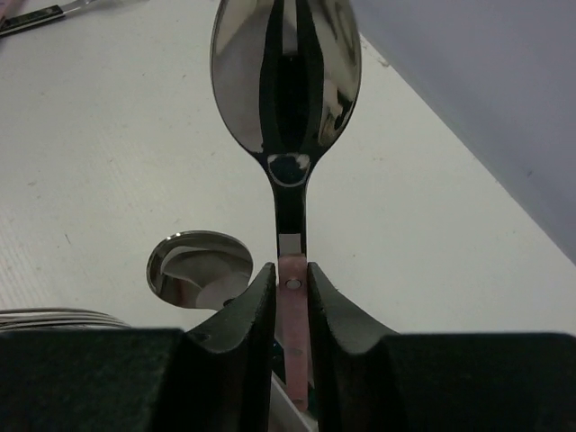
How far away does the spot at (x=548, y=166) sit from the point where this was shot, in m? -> 0.406
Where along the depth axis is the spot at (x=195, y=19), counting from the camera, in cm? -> 42.9
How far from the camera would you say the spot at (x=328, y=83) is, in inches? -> 4.0
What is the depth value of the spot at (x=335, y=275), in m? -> 0.325
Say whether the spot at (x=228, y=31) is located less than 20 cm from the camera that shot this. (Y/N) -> Y
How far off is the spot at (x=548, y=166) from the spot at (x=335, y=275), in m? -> 0.293
